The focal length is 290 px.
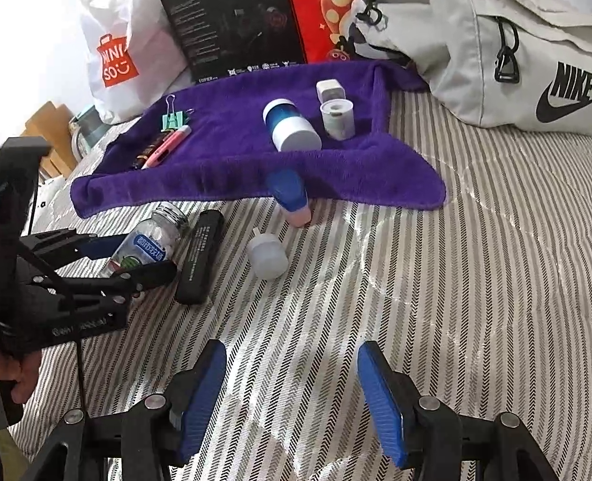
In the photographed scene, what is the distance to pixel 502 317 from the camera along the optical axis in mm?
135

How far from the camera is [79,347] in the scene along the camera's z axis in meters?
0.177

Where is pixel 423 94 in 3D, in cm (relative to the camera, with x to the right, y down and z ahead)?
(15.4, -18.3, 29.8)

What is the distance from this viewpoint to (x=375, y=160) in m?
0.183

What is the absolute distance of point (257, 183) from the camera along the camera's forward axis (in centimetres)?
22.3

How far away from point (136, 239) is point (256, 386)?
0.454ft

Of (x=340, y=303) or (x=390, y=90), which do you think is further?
(x=390, y=90)

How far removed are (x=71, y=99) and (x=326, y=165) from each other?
98.8 centimetres

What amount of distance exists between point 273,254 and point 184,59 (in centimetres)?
46.4

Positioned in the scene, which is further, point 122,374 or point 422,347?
point 122,374

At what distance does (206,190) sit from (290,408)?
18.5cm

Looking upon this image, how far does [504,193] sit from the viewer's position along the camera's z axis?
187 mm

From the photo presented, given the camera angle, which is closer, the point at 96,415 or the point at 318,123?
the point at 96,415

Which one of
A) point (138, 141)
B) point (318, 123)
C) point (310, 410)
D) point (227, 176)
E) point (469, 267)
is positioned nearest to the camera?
point (310, 410)

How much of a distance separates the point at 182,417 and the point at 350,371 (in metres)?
0.099

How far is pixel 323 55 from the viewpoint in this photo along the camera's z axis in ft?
1.157

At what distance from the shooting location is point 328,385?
0.448ft

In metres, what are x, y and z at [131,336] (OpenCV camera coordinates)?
(-0.122, 0.068, 0.180)

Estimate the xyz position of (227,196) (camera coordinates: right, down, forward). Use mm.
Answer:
(-58, -38, 239)

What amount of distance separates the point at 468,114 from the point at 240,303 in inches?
11.11

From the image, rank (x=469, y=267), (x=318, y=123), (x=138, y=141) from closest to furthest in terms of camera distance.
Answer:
1. (x=469, y=267)
2. (x=318, y=123)
3. (x=138, y=141)

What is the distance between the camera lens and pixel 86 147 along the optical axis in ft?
1.754

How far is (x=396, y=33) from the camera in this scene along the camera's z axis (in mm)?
225
